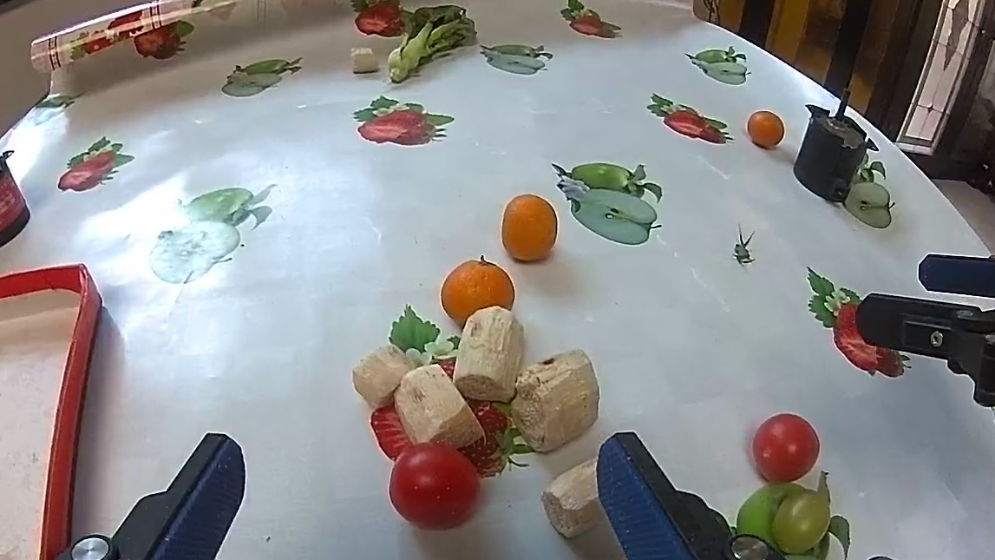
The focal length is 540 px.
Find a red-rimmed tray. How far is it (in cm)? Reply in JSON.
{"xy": [81, 334], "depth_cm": 22.8}
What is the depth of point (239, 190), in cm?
34.9
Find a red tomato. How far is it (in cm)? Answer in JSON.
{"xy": [435, 485], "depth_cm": 17.6}
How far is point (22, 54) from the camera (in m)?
1.08
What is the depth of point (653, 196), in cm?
34.0
